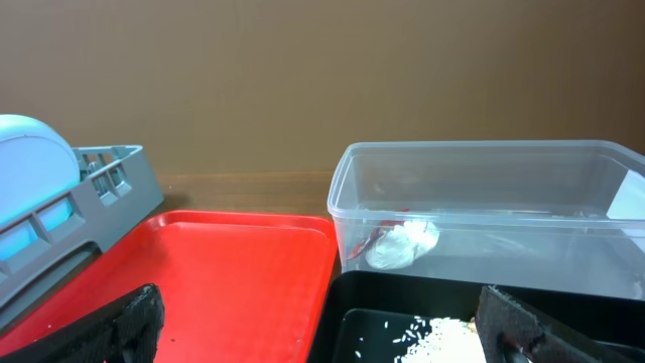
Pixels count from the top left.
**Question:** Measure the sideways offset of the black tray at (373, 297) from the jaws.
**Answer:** 2.0 in to the right

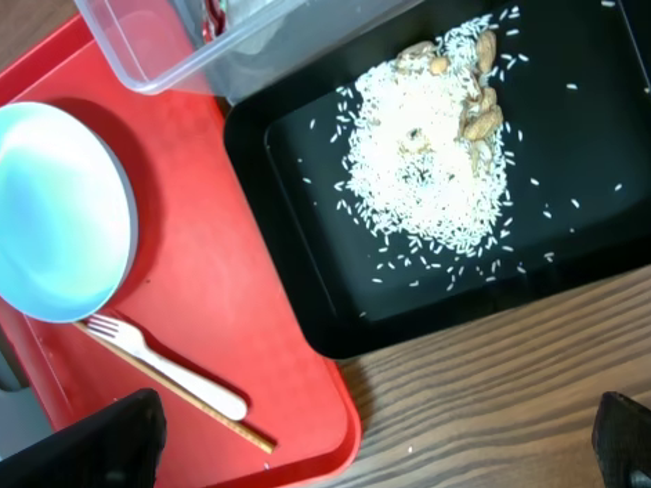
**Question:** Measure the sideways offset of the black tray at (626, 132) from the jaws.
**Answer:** 6.0 in to the right

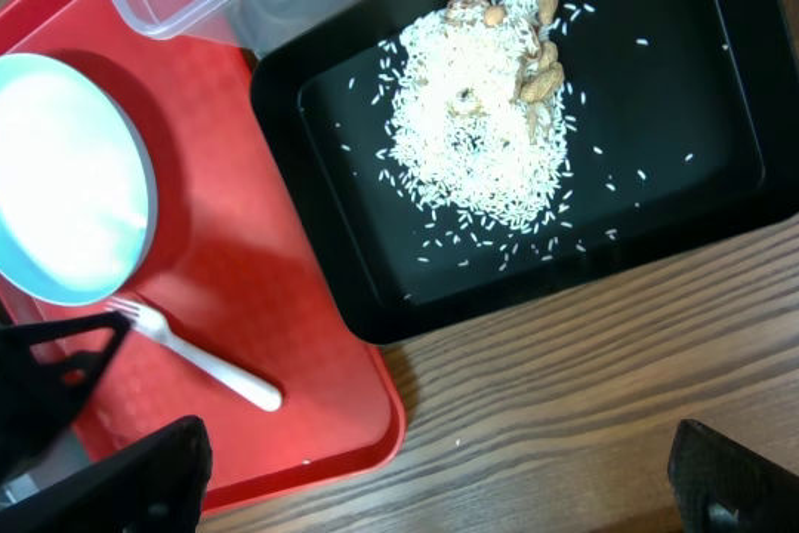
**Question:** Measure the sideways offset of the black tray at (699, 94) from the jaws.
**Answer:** 5.6 in to the right

